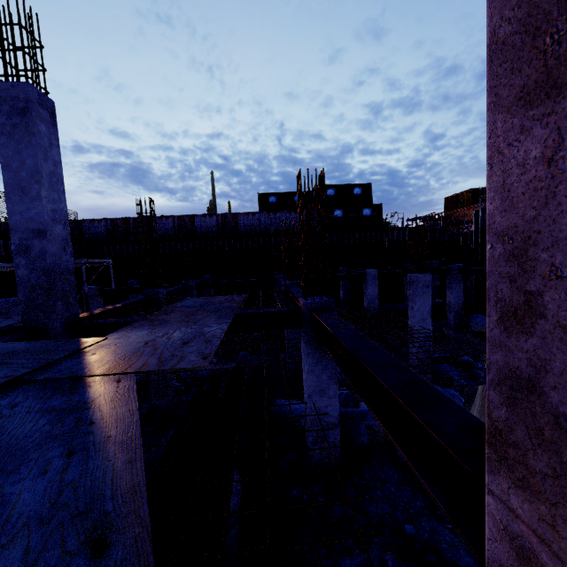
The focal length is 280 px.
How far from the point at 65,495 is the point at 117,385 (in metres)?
1.18

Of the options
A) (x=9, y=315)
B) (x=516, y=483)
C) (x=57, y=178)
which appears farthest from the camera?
(x=9, y=315)

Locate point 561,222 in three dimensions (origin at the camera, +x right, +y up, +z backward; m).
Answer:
(0.67, 0.15, -0.68)

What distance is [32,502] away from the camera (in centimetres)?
117

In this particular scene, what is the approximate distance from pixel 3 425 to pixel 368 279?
1539 cm

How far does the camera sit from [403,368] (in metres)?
2.37

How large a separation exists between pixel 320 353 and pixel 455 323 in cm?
1422

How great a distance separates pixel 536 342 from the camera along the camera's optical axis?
0.76 m

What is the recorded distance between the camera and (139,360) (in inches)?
112

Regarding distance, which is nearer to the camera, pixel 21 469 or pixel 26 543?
pixel 26 543

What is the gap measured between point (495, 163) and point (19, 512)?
6.99ft

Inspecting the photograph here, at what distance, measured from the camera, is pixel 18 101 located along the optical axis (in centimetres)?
472

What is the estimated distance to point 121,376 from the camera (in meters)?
2.50

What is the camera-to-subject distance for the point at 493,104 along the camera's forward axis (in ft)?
2.79

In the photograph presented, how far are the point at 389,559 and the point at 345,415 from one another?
8.44ft

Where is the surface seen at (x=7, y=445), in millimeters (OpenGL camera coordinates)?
(-1531, -897, -1573)

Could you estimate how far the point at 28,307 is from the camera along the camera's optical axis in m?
4.99

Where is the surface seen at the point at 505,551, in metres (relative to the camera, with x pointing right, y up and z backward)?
(0.71, -0.86, -0.91)

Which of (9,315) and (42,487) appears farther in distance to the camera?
(9,315)

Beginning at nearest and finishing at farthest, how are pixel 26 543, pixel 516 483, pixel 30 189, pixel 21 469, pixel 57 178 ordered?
pixel 516 483
pixel 26 543
pixel 21 469
pixel 30 189
pixel 57 178

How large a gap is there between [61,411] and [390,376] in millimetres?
2365

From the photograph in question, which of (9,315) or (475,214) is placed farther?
(475,214)

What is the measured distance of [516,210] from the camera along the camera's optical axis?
80cm
